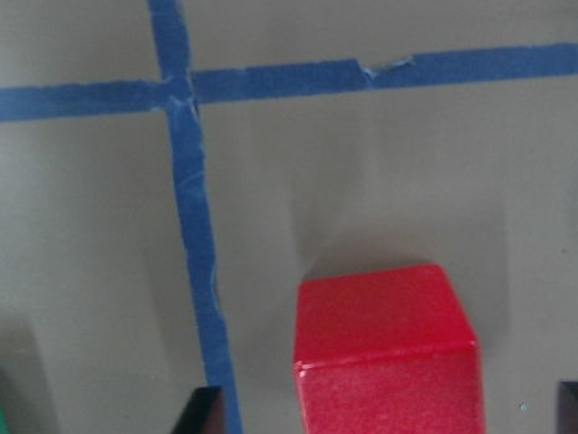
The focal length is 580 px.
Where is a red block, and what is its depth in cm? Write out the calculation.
Position in the image: (385, 350)
Edge pixels: (297, 387), (480, 373)
Size in the image = √((480 - 297)² + (387 - 373)²) = 184 px
Real size ≈ 4.9 cm
Depth = focal length · real size / size in the image = 580 · 4.9 / 184 = 15.4 cm
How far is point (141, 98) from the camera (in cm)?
17.4
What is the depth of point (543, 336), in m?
0.20
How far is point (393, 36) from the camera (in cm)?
17.2
